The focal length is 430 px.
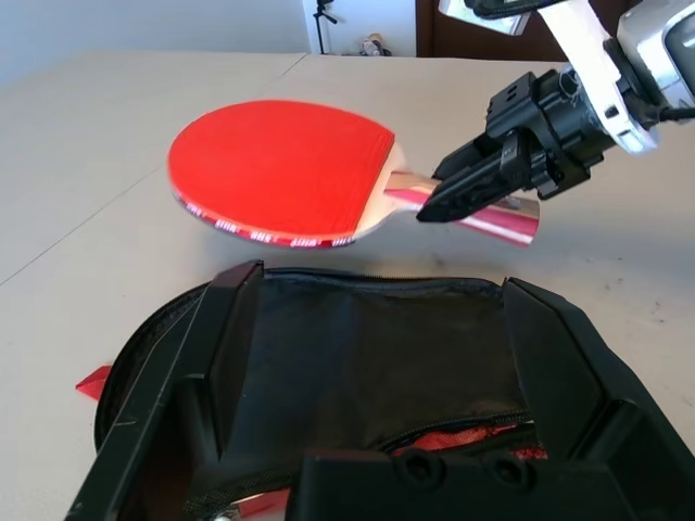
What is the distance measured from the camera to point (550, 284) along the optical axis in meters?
0.316

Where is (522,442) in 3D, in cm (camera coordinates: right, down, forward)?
(9.1, 9.4, 22.1)

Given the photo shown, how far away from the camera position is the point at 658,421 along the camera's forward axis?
0.073m

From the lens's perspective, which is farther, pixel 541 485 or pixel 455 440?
pixel 455 440

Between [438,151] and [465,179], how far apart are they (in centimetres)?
21.4

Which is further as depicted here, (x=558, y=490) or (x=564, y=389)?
(x=564, y=389)

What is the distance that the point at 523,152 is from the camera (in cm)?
23.0

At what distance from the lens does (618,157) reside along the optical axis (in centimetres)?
41.4

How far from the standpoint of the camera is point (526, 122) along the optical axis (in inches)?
9.10

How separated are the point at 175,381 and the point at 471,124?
0.481 metres

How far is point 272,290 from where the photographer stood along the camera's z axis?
32.8 centimetres

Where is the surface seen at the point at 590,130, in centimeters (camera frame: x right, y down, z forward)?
(13.0, -7.1, 22.6)

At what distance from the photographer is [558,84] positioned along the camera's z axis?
222mm

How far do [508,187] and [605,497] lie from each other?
21.0cm

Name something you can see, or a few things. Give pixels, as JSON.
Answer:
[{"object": "paddle", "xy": [281, 169]}]

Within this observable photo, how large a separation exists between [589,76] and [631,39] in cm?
2.4

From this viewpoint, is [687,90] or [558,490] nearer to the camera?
[558,490]

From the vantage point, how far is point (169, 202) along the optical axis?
17.47 inches
